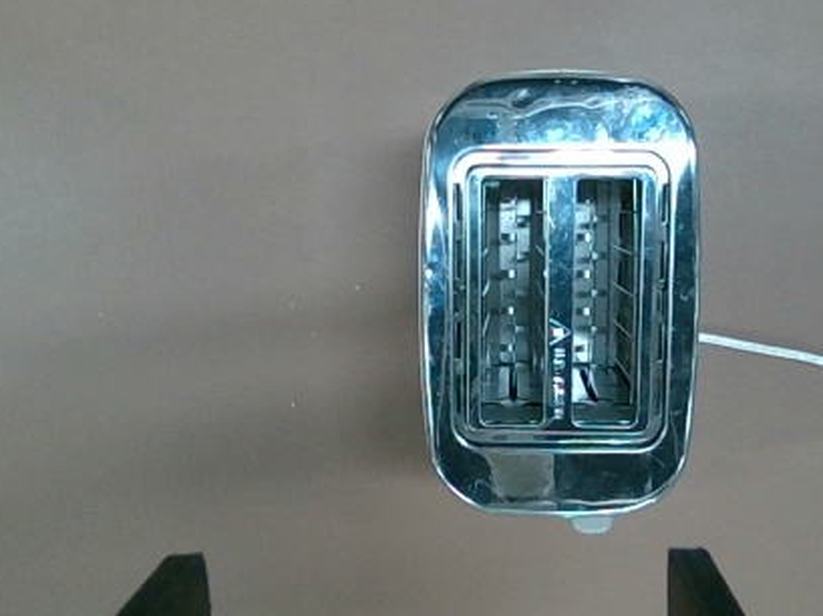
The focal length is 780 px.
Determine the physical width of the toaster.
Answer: Approximately 15.0cm.
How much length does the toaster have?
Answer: Roughly 24.3cm.
